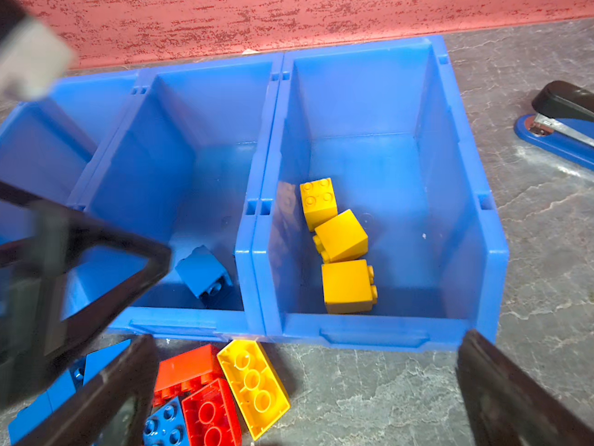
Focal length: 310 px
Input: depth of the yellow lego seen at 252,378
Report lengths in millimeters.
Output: That's 243 mm.
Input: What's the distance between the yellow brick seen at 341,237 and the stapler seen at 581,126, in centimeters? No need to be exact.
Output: About 25 cm.
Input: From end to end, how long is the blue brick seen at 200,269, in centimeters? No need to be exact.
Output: Probably 5 cm.
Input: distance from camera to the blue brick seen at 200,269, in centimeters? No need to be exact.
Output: Roughly 28 cm.
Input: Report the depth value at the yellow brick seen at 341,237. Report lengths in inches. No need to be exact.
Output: Around 11 in.
